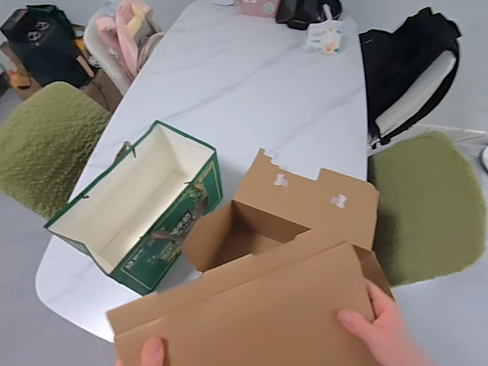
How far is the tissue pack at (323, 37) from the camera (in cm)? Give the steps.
Endpoints: (307, 37), (341, 37)
True size: about 12.6 cm
Size in pixels = 341 - 307 = 34 px
Focal length: about 280 px
Depth = focal length * true size / size in pixels = 280 * 12.6 / 34 = 103.8 cm
